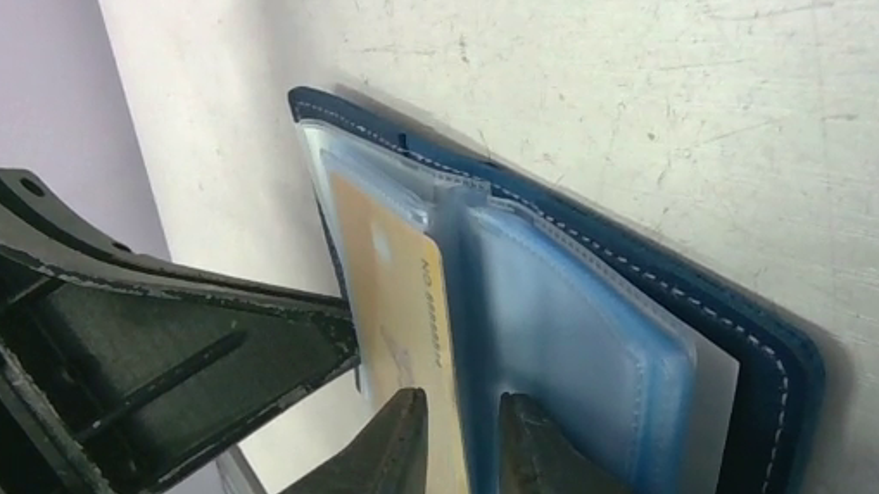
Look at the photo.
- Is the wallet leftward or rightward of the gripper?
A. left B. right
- B
